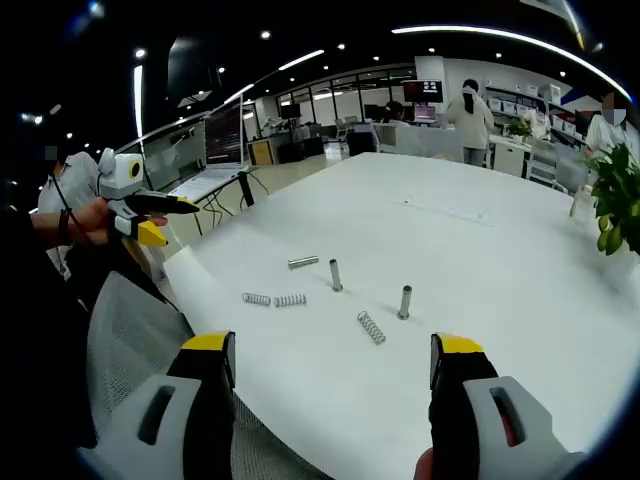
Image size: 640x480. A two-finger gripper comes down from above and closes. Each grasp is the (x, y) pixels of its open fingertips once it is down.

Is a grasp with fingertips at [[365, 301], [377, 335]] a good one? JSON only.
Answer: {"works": false, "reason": "misses"}

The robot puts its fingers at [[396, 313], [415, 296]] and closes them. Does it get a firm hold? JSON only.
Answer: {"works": true}

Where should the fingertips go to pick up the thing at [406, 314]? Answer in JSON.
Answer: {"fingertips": [[399, 288], [410, 321]]}

